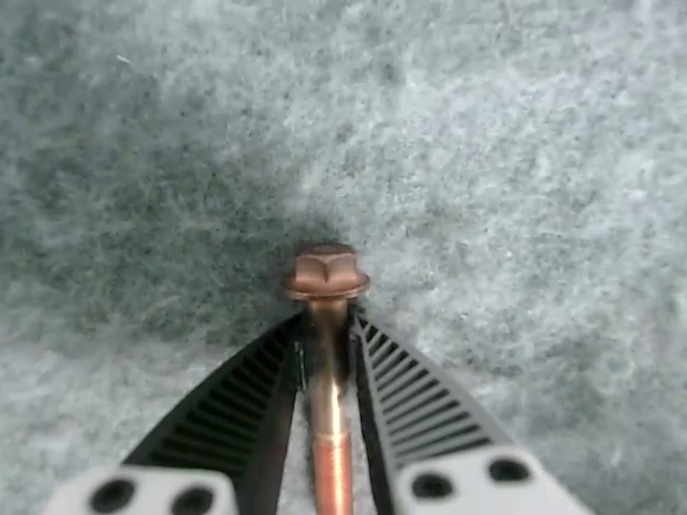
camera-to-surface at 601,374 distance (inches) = 5.1
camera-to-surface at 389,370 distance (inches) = 3.9
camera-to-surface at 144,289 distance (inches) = 4.7
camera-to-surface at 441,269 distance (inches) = 4.9
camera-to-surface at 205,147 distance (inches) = 4.6
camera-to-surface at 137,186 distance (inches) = 4.6
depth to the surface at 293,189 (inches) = 4.7
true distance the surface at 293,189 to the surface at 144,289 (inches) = 1.8
